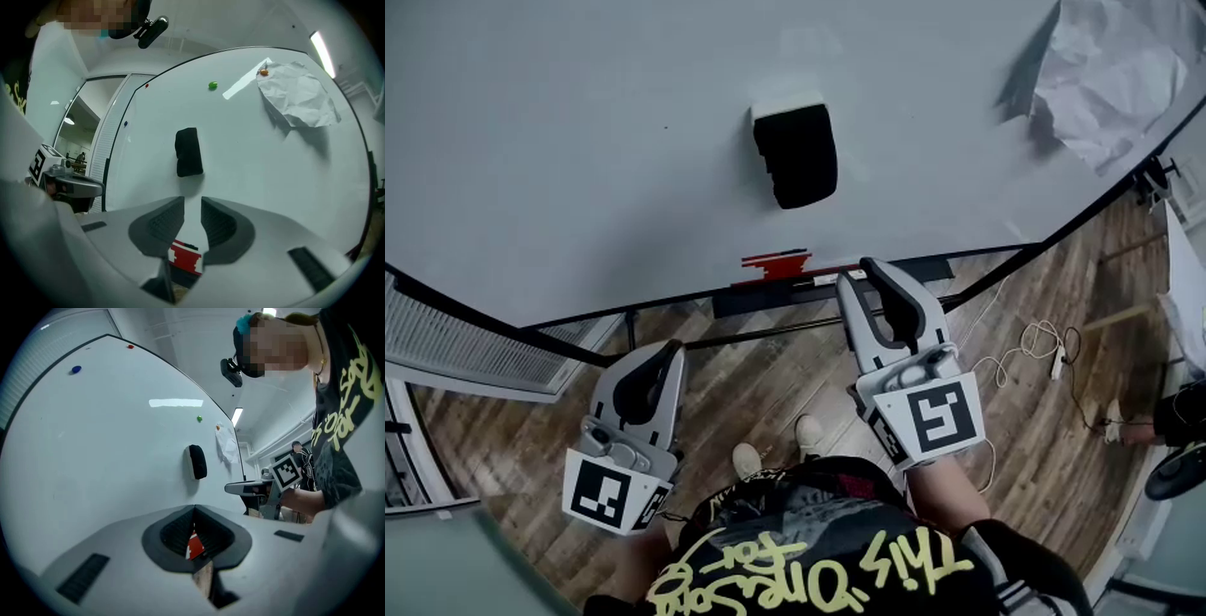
From the camera's viewpoint, the closer of the green magnet near x=212, y=86 and pixel x=144, y=84 is the green magnet near x=212, y=86.
Taking pixel x=249, y=166 as the reference, pixel x=135, y=133 is farther away by 21.8 centimetres.
Of pixel x=146, y=126 and pixel x=245, y=79, the one sitting further away is pixel x=146, y=126.
Comparing pixel x=196, y=184 and pixel x=191, y=85, the more distant object is pixel x=191, y=85.
